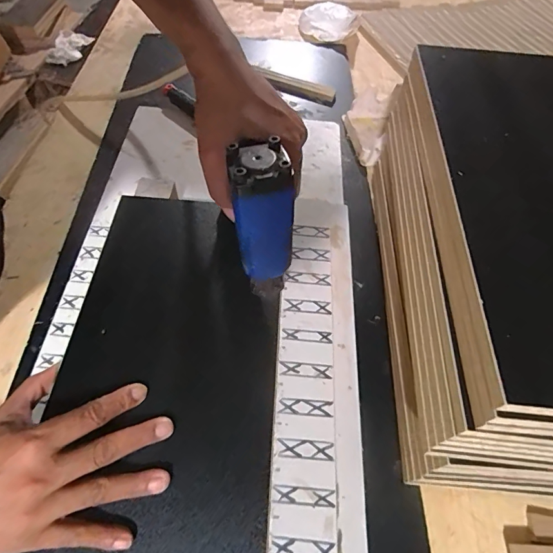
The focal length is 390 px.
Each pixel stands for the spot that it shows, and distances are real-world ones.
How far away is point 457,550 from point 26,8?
2.32m

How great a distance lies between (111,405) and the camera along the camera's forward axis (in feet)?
0.99

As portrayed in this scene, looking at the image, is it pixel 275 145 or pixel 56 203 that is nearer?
pixel 275 145

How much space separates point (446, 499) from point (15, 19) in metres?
2.26

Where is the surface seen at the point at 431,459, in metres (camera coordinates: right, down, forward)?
(0.116, 0.137, 0.303)

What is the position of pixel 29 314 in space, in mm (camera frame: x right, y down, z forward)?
(-266, 41, 421)

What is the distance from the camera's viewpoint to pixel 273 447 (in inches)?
12.35

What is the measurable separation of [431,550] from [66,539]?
281 millimetres

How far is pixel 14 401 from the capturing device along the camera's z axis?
302 mm

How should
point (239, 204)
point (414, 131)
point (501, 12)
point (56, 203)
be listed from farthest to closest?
point (501, 12), point (56, 203), point (414, 131), point (239, 204)

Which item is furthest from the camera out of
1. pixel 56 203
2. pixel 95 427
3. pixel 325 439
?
pixel 56 203

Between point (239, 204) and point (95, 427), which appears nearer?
point (239, 204)

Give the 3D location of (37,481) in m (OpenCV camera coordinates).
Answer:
(-0.154, 0.132, 0.254)

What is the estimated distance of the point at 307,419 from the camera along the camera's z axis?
32.6cm

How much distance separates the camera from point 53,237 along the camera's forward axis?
470mm

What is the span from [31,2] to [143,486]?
2241 millimetres

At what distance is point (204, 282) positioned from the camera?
0.40 meters

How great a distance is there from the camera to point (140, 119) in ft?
1.84

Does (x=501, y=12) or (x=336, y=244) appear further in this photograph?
(x=501, y=12)

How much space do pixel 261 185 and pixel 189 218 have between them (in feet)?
0.67

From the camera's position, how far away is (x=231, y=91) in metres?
0.27

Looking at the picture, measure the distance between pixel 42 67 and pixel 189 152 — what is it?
1719 millimetres

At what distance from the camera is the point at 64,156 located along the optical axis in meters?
0.54
